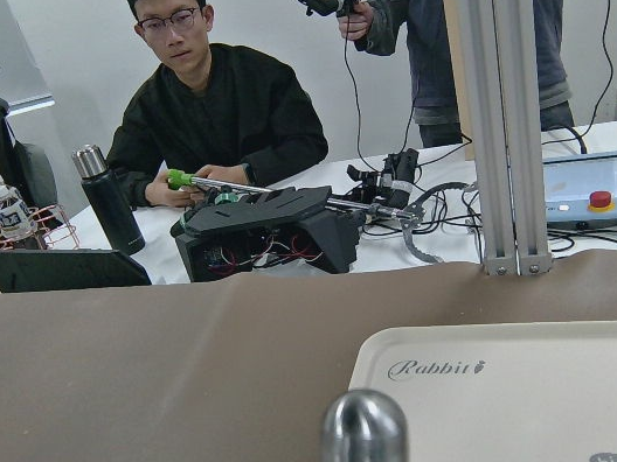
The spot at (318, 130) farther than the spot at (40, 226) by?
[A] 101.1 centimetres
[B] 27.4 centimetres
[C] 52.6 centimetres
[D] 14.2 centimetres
[B]
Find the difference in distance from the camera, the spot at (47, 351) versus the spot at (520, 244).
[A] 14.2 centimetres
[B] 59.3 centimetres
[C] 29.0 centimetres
[A]
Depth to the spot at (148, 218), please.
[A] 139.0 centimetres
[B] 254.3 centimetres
[A]
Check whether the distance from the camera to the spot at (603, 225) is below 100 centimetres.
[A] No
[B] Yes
[B]
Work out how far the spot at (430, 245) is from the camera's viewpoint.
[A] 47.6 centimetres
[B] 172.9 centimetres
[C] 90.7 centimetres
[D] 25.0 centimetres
[C]
